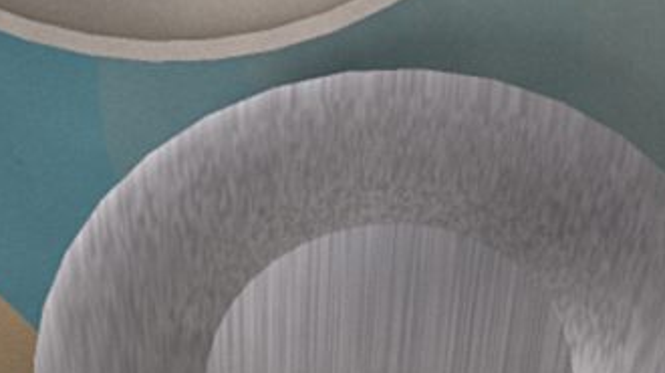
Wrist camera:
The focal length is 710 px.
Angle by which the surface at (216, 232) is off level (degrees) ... 17
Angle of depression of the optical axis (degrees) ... 73
